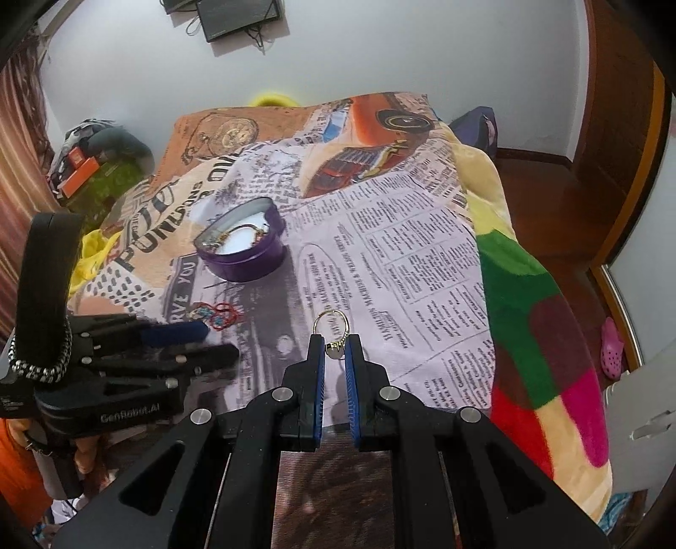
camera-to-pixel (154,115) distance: 1.110 m
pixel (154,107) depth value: 1.063 m
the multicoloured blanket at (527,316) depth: 0.156 m
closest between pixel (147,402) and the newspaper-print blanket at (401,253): pixel (147,402)
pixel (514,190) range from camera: 1.130 m
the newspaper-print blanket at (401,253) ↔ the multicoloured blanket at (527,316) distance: 0.120 m
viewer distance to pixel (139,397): 0.085 m
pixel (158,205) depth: 0.375 m
